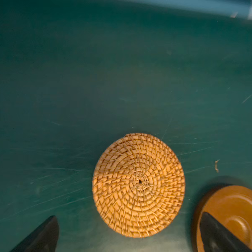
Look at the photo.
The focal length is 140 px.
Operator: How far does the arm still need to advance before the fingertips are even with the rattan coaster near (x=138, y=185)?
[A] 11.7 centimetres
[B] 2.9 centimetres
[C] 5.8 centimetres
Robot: [C]
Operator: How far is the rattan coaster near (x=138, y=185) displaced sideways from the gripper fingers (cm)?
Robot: 1.3 centimetres to the right
